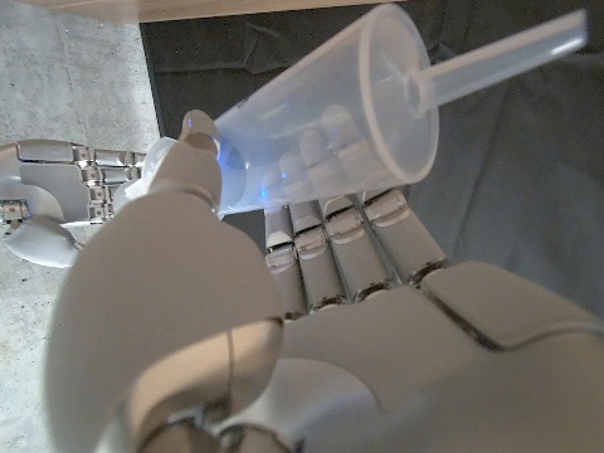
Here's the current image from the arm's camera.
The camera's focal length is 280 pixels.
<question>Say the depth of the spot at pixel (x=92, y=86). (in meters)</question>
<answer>0.754 meters</answer>
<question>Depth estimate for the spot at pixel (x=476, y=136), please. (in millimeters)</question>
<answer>492 millimeters</answer>
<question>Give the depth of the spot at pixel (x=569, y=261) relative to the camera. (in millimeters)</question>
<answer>484 millimeters</answer>
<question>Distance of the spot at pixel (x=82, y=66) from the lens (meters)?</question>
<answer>0.726 meters</answer>
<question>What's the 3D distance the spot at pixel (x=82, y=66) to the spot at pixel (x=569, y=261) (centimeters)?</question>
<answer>114.3 centimeters</answer>
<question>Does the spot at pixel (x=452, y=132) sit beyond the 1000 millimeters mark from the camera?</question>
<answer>no</answer>
